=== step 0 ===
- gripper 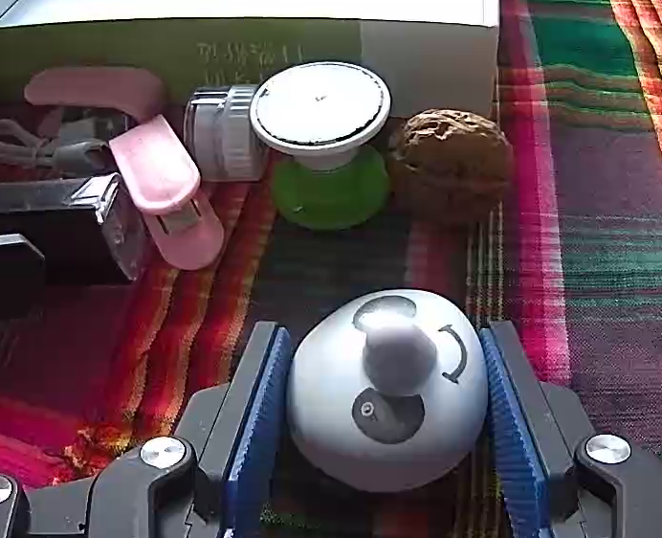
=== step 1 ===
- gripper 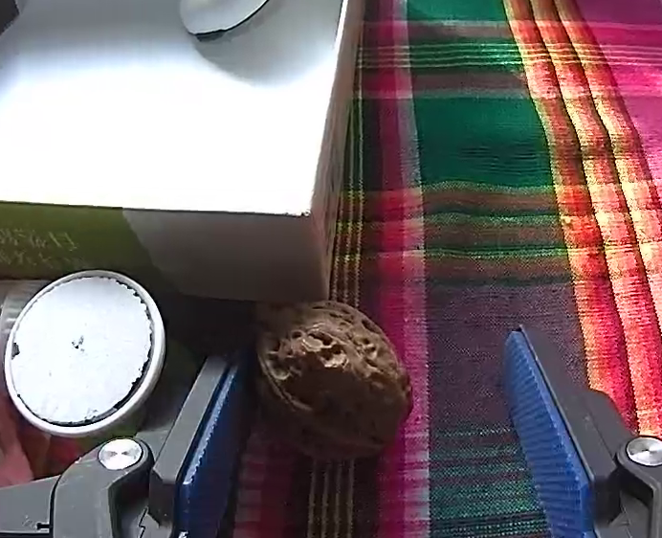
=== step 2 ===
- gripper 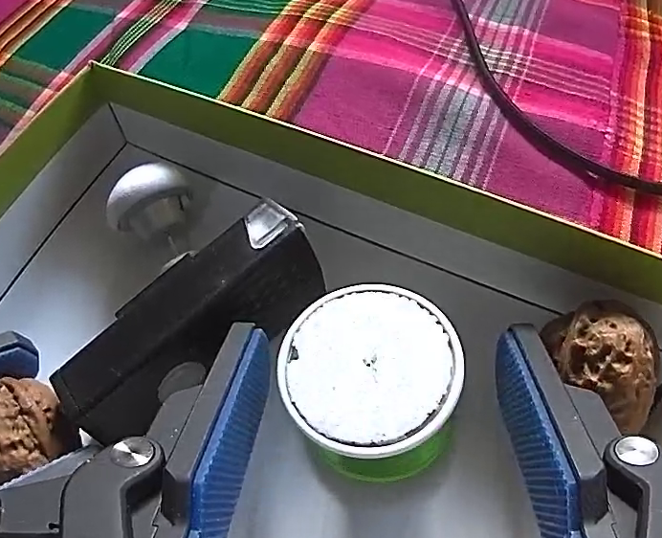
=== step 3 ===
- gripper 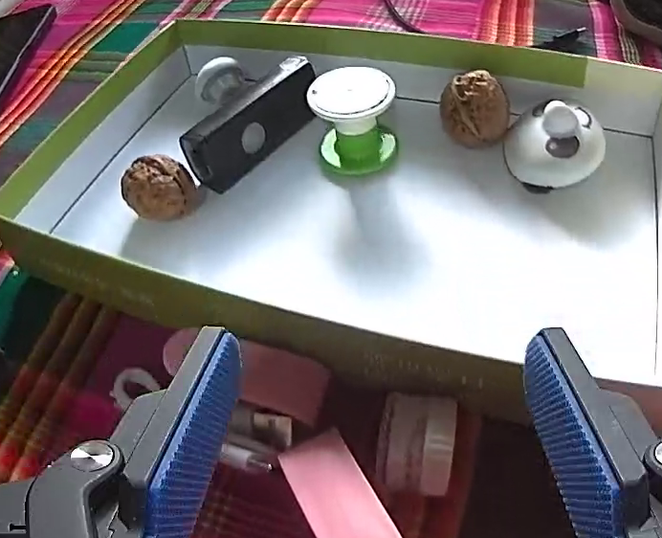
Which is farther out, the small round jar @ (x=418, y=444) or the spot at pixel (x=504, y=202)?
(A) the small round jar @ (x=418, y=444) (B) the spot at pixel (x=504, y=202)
(B) the spot at pixel (x=504, y=202)
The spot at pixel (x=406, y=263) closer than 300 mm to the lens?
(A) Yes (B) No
(A) Yes
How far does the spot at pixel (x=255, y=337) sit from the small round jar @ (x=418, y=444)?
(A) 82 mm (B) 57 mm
(B) 57 mm
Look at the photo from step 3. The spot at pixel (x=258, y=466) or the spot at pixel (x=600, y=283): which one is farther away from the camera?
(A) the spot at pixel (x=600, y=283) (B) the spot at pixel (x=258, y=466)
(A) the spot at pixel (x=600, y=283)
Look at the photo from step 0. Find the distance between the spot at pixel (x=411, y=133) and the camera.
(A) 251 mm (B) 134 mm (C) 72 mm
(B) 134 mm
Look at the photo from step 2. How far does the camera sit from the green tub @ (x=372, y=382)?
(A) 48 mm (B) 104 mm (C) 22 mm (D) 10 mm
(B) 104 mm
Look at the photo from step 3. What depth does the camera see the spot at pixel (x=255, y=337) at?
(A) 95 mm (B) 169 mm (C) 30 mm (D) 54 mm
(B) 169 mm
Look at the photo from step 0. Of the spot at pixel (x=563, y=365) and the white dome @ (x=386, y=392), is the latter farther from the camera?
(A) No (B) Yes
(A) No
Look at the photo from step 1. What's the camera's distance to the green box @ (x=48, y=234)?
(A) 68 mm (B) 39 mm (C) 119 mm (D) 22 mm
(C) 119 mm
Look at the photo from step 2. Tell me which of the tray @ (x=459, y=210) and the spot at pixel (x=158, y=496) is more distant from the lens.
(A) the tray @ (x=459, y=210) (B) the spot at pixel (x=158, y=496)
(A) the tray @ (x=459, y=210)
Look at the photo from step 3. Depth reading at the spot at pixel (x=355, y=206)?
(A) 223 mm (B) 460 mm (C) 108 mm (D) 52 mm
(A) 223 mm
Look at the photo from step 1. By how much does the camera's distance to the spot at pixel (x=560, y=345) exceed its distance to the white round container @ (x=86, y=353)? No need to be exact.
25 mm
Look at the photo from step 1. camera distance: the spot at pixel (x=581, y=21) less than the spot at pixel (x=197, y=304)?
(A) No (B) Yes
(A) No
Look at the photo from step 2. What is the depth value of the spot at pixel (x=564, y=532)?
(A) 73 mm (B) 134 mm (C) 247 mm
(A) 73 mm
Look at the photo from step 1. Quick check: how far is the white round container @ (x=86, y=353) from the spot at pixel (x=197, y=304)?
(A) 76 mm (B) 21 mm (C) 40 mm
(C) 40 mm
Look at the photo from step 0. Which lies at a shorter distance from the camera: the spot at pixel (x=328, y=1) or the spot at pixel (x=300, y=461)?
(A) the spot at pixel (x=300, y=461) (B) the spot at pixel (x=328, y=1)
(A) the spot at pixel (x=300, y=461)
